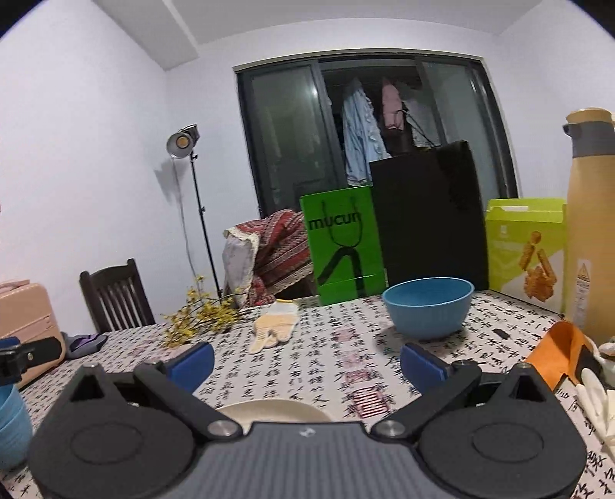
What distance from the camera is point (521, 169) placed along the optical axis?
6.726 ft

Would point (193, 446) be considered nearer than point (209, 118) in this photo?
Yes

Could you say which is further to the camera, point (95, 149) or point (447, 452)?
point (95, 149)

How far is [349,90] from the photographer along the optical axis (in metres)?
2.52

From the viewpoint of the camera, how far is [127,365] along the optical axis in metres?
0.53

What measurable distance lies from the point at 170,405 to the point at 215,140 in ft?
7.54

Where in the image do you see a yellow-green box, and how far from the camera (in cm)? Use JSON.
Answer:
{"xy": [525, 250], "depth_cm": 42.5}

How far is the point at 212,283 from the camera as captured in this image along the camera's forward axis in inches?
78.24

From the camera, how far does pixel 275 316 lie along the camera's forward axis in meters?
0.66

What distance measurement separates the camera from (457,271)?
1.969 feet

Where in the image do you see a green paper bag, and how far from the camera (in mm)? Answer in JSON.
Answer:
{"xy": [342, 250], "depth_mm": 701}

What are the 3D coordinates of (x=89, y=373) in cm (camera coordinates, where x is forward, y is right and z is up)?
(7.0, -7.3, -3.2)

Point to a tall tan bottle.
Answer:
[590,230]

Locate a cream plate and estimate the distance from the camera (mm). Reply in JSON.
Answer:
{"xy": [275, 410], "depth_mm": 276}

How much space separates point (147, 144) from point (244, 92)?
934 mm

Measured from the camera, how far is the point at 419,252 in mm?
646

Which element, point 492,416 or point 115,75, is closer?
point 492,416

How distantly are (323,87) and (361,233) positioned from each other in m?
1.98

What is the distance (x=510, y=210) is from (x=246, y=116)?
2156 mm

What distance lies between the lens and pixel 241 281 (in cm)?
114.7

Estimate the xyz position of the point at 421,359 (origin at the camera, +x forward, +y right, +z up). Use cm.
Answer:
(11.1, 4.8, -3.5)

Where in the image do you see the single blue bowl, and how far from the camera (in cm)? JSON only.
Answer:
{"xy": [429, 307], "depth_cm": 36.9}
